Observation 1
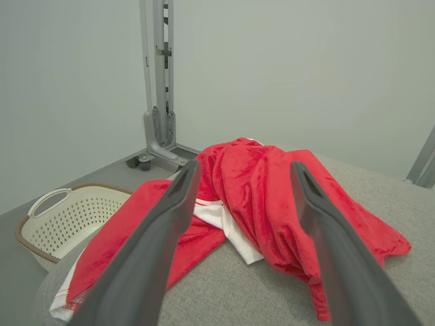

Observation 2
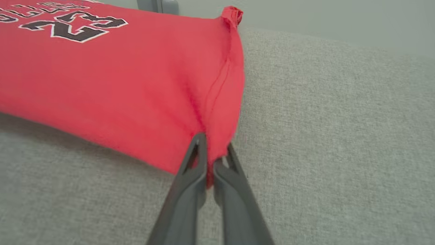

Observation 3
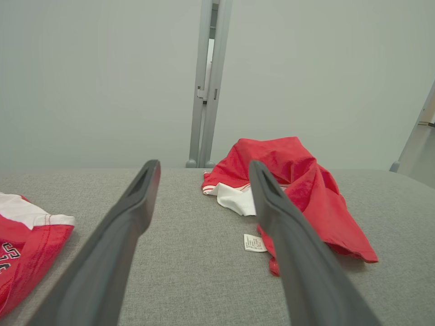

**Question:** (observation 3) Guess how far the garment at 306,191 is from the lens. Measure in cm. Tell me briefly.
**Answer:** About 31.3cm from the camera.

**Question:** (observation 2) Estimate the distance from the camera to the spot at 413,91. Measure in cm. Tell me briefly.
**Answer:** I'd estimate 23.0cm.

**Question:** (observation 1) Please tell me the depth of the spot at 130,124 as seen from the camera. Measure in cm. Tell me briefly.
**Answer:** 89.1cm.

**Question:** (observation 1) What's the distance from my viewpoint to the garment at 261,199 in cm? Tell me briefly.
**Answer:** About 23.9cm.

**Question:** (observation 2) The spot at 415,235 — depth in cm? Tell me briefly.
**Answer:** It's 14.8cm away.

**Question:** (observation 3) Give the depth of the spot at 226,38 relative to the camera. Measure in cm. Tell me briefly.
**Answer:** Its depth is about 64.9cm.

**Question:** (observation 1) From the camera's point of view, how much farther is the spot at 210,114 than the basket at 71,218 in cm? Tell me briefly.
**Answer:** It's 28.6cm deeper.

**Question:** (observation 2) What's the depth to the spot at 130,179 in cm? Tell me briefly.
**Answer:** 14.6cm or so.

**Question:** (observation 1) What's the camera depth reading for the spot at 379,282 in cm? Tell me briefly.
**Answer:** 5.2cm.

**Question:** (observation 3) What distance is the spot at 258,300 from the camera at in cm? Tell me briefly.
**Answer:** Close to 23.0cm.

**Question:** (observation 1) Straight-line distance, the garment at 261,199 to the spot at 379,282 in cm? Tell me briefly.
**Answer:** Close to 18.8cm.

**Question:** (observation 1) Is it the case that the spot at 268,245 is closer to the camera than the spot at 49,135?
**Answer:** Yes.

